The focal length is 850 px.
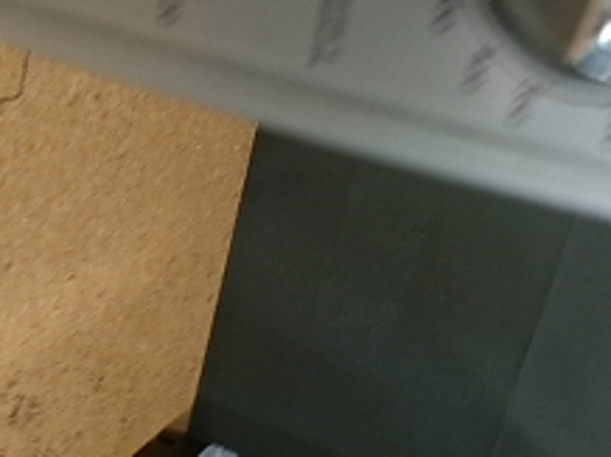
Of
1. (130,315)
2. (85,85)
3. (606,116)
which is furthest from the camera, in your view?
(130,315)

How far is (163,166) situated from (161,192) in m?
0.014

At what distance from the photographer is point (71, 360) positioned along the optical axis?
0.397m

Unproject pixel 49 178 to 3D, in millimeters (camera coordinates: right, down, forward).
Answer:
(-96, -19, 332)

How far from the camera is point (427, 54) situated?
0.125 metres

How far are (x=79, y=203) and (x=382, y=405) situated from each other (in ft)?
0.834

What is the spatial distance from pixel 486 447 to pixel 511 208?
0.494 feet

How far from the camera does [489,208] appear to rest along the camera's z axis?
1.566ft

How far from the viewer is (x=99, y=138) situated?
1.169 feet

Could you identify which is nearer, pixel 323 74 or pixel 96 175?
pixel 323 74

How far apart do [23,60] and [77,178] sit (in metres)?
0.065

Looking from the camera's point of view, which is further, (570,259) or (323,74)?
(570,259)

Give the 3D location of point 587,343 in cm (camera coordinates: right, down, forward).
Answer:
(15.8, 6.5, 47.4)

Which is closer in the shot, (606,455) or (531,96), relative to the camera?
(531,96)

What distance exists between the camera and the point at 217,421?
57.7 cm

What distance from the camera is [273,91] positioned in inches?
5.18

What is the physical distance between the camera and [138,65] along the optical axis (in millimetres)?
136

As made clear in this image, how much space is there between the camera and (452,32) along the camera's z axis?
0.123 metres

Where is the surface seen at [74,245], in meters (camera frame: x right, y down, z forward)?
(-0.096, 0.007, 0.366)

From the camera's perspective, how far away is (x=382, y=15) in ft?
0.410

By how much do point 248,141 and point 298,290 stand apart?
9.7 centimetres

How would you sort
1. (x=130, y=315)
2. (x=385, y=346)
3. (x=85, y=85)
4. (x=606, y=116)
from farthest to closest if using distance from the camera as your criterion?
(x=385, y=346)
(x=130, y=315)
(x=85, y=85)
(x=606, y=116)

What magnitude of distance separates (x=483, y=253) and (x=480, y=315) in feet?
0.123
